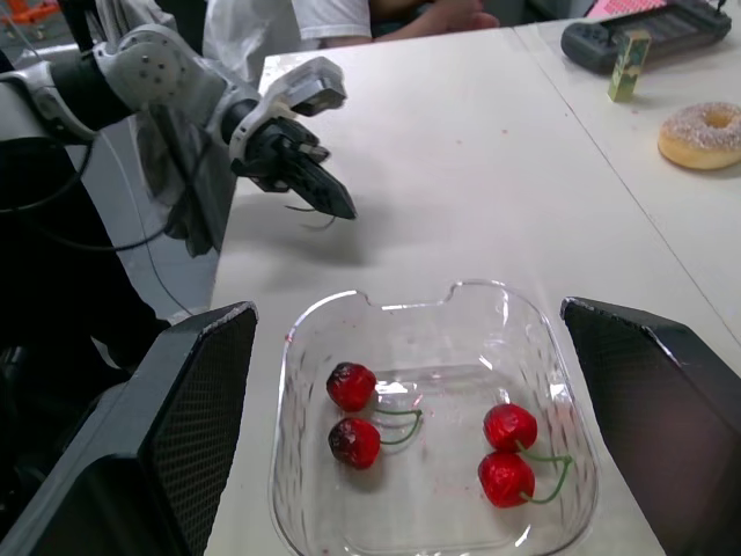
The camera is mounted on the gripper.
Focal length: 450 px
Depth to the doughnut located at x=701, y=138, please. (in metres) The doughnut located at x=701, y=138 sits about 0.417 metres away.
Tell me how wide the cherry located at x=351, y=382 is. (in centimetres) I'd put it at 3.1 centimetres.
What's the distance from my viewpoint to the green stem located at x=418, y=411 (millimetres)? 299 millimetres, roughly.
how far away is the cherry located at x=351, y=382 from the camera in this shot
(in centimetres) I'd estimate 29.5 centimetres.
